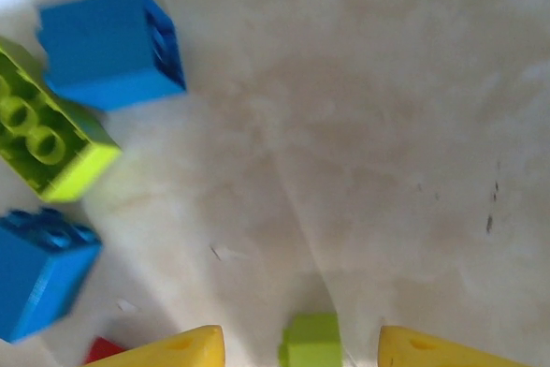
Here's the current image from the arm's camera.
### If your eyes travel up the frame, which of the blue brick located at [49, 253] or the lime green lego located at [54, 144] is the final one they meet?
The lime green lego

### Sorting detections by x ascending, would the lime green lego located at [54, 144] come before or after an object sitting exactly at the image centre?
Before

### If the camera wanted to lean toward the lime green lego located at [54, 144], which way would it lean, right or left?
Left

